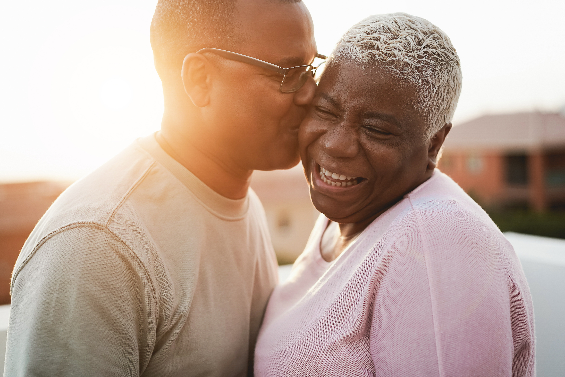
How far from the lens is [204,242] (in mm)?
2071

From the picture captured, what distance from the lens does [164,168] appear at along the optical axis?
2.07 metres

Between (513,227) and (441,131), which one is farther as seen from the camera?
(513,227)

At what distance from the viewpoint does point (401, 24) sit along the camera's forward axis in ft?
5.68

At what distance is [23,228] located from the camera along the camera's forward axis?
2014cm

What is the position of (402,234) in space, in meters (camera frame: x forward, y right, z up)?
(1.53, 0.43, -0.16)

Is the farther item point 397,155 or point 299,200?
point 299,200

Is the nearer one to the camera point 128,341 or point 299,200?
point 128,341

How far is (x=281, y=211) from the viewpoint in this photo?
27.7 metres

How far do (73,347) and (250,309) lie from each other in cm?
104

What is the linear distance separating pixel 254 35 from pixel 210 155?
2.07 ft

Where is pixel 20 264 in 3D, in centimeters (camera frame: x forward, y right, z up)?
(170, -105, -30)

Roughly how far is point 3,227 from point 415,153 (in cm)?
2262

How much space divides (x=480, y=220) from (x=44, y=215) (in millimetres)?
1797

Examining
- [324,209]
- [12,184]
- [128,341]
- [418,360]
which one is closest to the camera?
[418,360]

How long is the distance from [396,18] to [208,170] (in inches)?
44.4

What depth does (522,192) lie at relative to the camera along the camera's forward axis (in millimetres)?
30857

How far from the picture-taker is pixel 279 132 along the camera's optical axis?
222cm

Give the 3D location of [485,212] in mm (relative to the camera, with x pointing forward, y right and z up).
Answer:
(1702, 805, -96)

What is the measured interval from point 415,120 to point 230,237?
1.09 meters

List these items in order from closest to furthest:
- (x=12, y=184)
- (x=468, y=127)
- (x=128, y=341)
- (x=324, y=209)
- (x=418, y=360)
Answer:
(x=418, y=360)
(x=128, y=341)
(x=324, y=209)
(x=12, y=184)
(x=468, y=127)

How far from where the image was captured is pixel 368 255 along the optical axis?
5.39ft

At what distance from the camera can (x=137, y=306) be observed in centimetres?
172
